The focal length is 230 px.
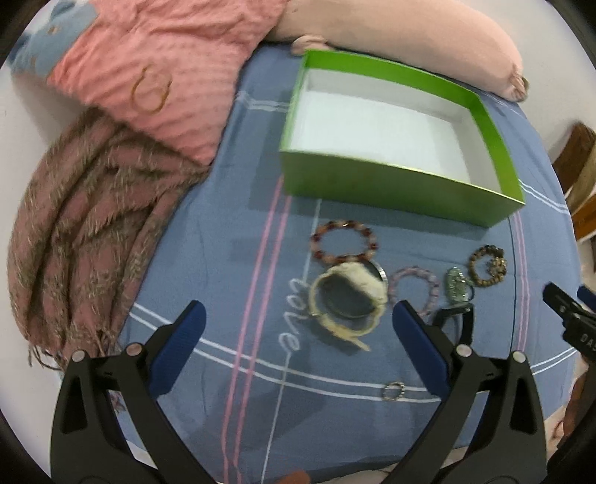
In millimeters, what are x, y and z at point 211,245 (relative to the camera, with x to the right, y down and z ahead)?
(-87, 8, 221)

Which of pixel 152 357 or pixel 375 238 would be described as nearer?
pixel 152 357

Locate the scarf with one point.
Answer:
(82, 231)

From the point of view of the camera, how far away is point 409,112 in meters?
0.29

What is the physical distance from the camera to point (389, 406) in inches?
6.47

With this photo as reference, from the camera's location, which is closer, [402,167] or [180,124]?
[402,167]

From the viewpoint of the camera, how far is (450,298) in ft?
0.65

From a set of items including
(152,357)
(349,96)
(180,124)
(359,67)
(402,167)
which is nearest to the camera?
(152,357)

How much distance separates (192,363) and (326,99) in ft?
1.23

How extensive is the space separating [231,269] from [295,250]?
64mm

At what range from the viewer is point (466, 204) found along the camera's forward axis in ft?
0.63

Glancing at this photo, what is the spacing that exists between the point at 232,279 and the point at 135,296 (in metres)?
0.12

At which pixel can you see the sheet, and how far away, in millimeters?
(223, 260), 216 millimeters

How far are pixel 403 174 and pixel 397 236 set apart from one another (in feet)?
0.24

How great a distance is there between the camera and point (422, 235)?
22.4cm

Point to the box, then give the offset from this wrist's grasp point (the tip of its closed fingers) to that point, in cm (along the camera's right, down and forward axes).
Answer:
[391,185], offset (8.6, -8.2, 6.3)

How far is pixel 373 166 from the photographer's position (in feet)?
0.57

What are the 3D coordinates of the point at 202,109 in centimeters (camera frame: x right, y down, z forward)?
(-10.6, -14.1, 21.0)

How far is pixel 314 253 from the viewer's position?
218 millimetres

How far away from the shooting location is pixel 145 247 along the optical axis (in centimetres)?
20.1
